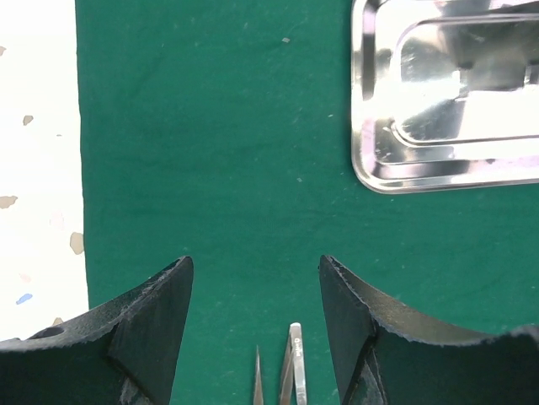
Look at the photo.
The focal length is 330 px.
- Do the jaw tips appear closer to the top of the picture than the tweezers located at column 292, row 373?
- Yes.
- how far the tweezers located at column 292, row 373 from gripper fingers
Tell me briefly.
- 217 mm, roughly.
